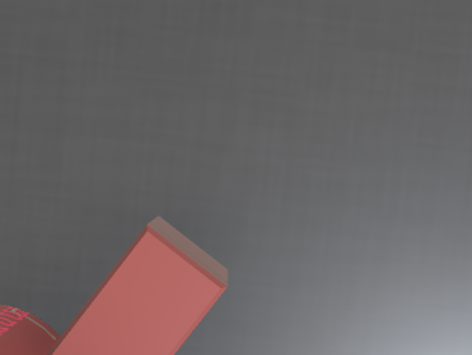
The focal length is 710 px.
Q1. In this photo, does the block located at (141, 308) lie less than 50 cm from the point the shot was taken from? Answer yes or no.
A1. Yes.

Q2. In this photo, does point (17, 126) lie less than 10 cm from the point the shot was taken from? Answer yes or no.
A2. No.

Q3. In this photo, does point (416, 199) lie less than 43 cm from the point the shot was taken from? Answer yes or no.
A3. Yes.

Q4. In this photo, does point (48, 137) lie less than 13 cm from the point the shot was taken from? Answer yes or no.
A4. No.

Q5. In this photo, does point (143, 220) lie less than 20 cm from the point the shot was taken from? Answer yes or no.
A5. No.

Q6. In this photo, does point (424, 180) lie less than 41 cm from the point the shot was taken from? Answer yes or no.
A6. Yes.

